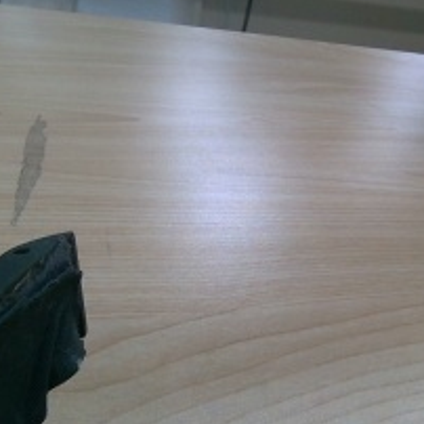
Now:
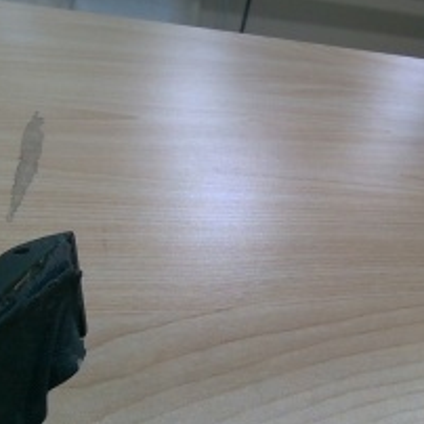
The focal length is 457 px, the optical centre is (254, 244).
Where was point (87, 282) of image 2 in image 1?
[89, 284]
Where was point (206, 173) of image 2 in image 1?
[209, 173]
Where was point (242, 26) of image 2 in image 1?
[244, 25]
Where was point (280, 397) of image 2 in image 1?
[285, 399]
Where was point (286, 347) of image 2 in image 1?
[291, 348]
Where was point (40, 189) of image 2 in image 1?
[44, 193]
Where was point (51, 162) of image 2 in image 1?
[54, 165]
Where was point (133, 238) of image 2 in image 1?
[136, 240]
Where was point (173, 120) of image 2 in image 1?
[175, 121]
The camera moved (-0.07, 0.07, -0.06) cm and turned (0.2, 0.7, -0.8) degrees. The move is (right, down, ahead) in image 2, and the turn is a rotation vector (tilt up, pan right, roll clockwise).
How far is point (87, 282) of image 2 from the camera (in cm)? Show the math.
Match in image 1: (89, 284)
Lens distortion: small
With the camera's turn undone = (89, 284) rotated by (-0.2, -0.7, 0.8) degrees = (82, 283)
Disparity in x = 82 - 87 = -5 px, too small to triangulate
Depth by eye ≈ 16.1 cm
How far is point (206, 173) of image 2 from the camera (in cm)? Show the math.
Match in image 1: (209, 173)
Lens distortion: small
With the camera's turn undone = (209, 173) rotated by (-0.2, -0.7, 0.8) degrees = (204, 174)
Disparity in x = 204 - 206 = -2 px, too small to triangulate
Depth by eye ≈ 23.2 cm
